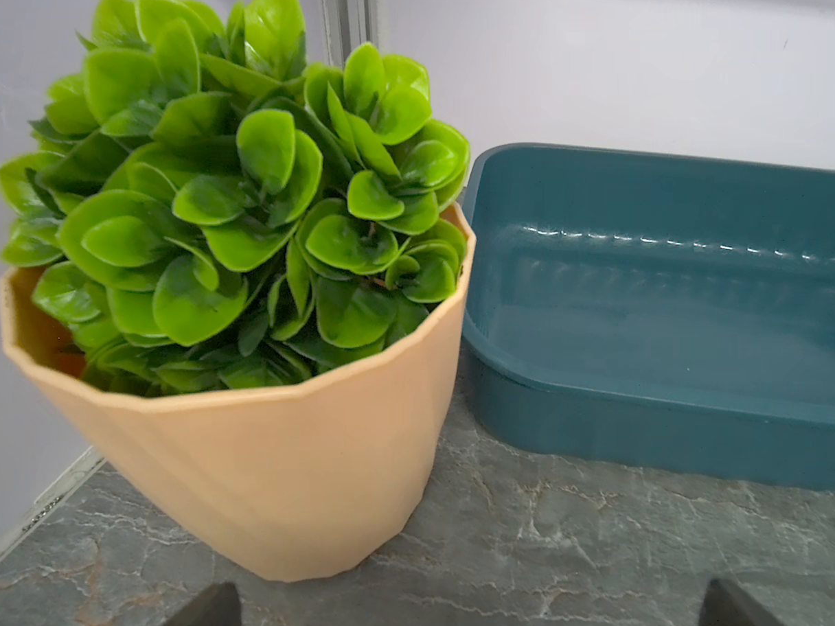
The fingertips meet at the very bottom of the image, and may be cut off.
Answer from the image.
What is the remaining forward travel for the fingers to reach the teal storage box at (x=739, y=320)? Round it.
9in
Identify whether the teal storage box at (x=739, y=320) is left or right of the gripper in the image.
right
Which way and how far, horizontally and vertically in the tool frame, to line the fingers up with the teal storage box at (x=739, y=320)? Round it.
right 8in, then down 2in
